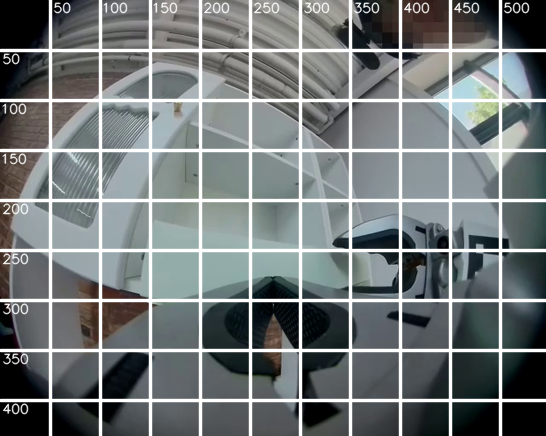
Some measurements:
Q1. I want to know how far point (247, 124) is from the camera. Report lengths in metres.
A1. 0.508 m

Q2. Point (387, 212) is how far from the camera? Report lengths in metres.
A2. 0.664 m

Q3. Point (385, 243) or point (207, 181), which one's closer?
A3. point (385, 243)

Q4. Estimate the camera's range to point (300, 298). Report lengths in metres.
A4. 0.068 m

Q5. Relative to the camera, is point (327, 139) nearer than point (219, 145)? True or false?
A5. false

